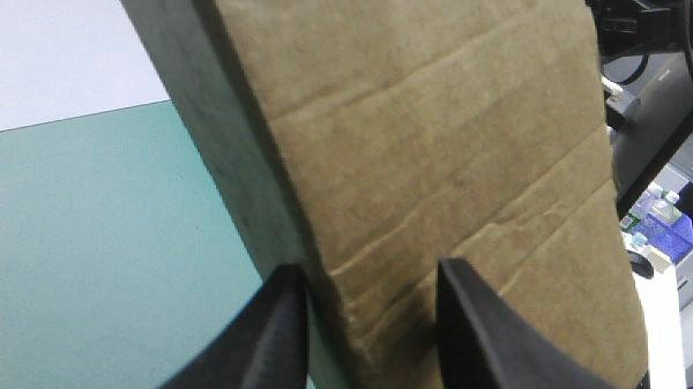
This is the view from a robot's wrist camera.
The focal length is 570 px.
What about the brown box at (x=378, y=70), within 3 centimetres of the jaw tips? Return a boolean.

false

